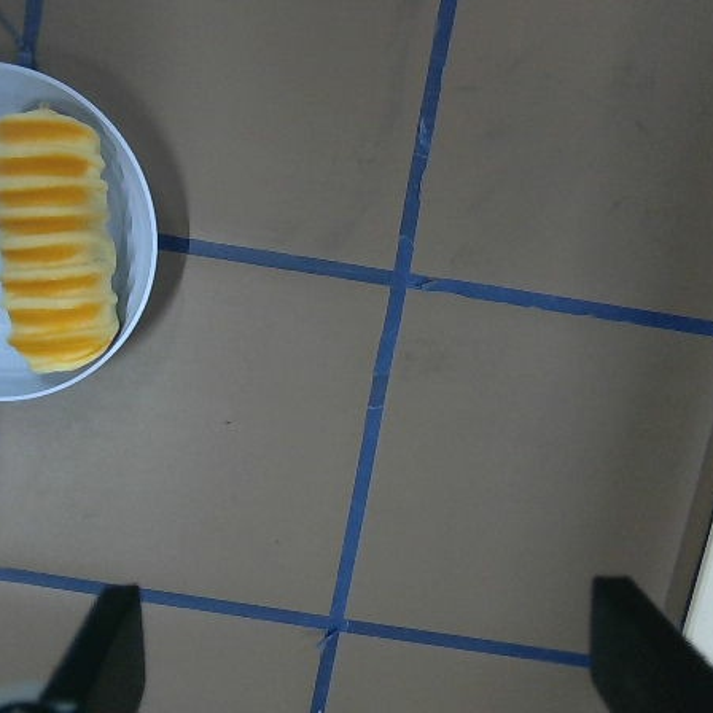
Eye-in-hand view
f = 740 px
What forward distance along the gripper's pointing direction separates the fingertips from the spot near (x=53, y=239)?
26.9 cm
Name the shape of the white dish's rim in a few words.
Round, partly out of view
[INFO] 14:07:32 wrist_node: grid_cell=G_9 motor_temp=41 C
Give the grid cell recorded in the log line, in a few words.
G_9
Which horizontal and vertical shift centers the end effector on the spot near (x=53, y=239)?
Left: 15.8 cm; up: 8.6 cm
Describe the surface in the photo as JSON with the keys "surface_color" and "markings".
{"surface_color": "brown", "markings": "grid of blue tape lines"}
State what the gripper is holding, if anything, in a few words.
Nothing
